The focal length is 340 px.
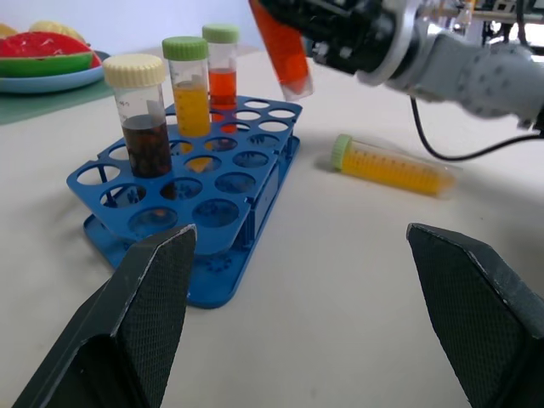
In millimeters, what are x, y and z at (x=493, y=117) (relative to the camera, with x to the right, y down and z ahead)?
(192, -76, 287)

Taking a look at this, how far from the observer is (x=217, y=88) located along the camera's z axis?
13.46 inches

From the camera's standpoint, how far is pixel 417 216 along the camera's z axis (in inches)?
11.11

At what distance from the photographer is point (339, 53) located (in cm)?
27.4

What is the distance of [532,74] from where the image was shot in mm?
253

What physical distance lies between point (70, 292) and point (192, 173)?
0.11 meters

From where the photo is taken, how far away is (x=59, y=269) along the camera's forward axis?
22.0 centimetres

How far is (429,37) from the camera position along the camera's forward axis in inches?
10.62

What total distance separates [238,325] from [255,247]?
0.07 m

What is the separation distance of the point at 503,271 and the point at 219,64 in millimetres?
314

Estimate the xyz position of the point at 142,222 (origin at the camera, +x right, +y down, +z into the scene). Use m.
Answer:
(-0.082, 0.011, 0.210)

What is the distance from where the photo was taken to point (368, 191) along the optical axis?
31.1cm

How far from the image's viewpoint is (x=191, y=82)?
26.9 centimetres

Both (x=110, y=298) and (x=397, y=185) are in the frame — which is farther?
(x=397, y=185)

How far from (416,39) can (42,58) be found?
48.6 centimetres

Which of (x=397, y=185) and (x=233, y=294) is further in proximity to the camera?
(x=397, y=185)

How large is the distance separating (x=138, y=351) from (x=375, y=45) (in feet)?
0.90

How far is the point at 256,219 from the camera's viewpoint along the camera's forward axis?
9.14 inches

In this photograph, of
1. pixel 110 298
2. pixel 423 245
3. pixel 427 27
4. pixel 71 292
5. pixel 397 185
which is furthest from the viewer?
pixel 397 185

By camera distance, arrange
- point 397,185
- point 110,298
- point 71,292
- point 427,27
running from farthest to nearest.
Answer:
point 397,185, point 427,27, point 71,292, point 110,298

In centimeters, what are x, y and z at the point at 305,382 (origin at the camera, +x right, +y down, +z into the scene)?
(1.7, 8.8, 16.5)

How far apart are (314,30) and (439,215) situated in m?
0.18

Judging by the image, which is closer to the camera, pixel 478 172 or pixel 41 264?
pixel 41 264
